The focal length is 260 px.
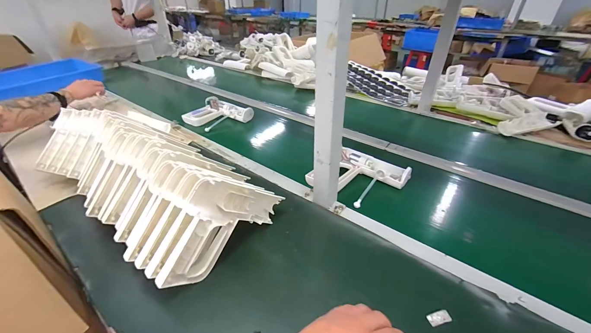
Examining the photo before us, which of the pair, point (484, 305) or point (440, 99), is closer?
point (484, 305)

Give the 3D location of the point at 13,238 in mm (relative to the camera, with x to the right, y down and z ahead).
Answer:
(-436, 111, 399)

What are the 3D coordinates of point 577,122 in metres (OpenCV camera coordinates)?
(0.934, -0.147, 0.858)

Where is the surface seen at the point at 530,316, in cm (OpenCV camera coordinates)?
(34.1, 21.7, 37.6)

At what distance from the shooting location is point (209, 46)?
6.719 feet

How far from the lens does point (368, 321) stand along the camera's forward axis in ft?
0.904

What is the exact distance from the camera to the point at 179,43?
204.6cm

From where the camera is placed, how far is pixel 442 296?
41.5 cm

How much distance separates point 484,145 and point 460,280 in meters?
0.713

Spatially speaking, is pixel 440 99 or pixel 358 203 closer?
pixel 358 203

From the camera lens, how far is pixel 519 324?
0.368 m

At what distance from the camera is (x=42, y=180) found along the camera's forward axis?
67.5 centimetres

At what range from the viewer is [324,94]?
444mm

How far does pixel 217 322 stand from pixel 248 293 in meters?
0.061

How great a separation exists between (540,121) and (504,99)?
159 millimetres

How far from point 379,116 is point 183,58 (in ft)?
5.165

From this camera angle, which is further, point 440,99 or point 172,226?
point 440,99

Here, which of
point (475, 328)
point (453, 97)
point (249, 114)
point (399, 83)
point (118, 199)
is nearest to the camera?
point (475, 328)

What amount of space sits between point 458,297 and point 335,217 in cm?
24.5

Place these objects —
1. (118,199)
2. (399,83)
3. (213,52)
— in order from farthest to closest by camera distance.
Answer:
(213,52) > (399,83) > (118,199)

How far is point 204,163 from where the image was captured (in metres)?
0.517

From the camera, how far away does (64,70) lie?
134.2cm

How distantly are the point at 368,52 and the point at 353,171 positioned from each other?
1592 mm
